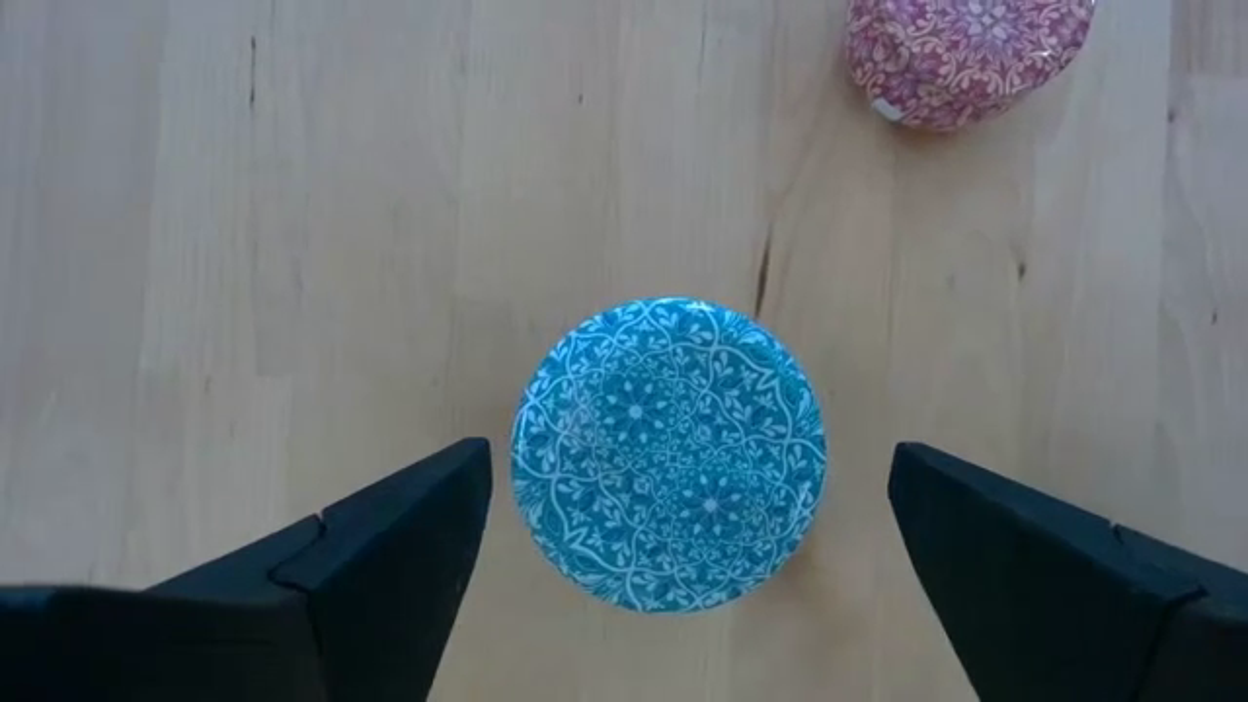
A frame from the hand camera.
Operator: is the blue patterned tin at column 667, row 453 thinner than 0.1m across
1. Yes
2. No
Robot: 1
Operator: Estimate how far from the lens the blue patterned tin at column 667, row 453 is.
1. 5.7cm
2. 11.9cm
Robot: 2
